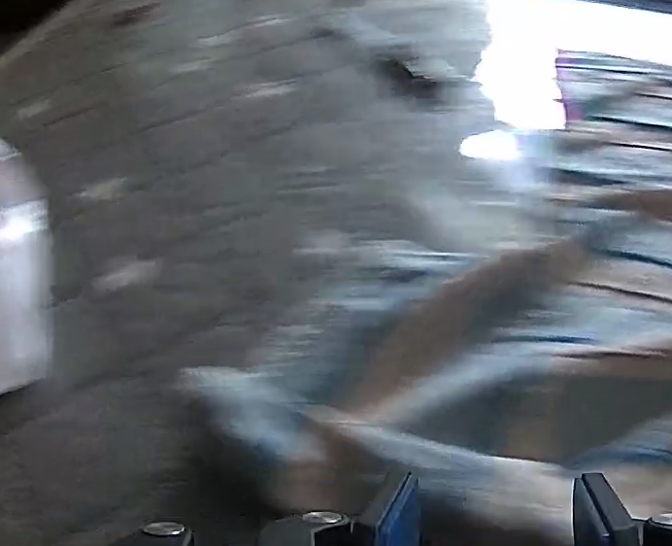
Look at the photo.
In terms of distance from the camera, by what margin does point [22, 128] exceed point [413, 324]? Reply in plain English. Answer: Roughly 6.3 inches farther from the camera.
Which is further off, point [558, 5] or point [503, 249]? Reply in plain English. Answer: That's point [558, 5].
is point [41, 356] closer than 6 inches to the camera
Write 1 for yes and 0 for no. Answer: 0
